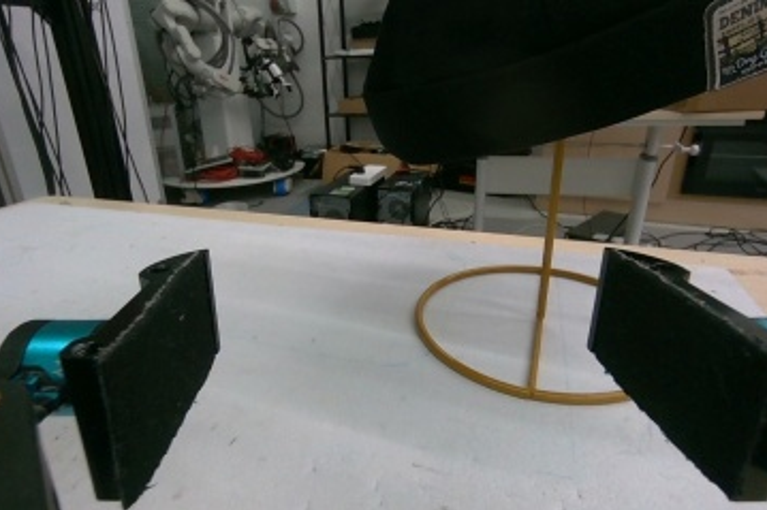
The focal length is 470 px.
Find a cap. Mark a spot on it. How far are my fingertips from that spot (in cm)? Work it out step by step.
Where the fingertips would meet: pixel (391, 282), depth ≈ 11.2 cm
Cap: pixel (543, 69), depth ≈ 16.8 cm
Ahead = object depth − fingertip depth = 16.8 − 11.2 = 5.6 cm
Right of the fingertips ≈ 6.0 cm
Down from the fingertips ≈ -7.4 cm
Straight-line distance = √(ahead² + right² + down²) = √(5.6² + 6.0² + (-7.4)²) = 11.1 cm
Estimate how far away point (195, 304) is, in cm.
8.8
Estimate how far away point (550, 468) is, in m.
0.193
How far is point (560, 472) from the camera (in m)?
0.192
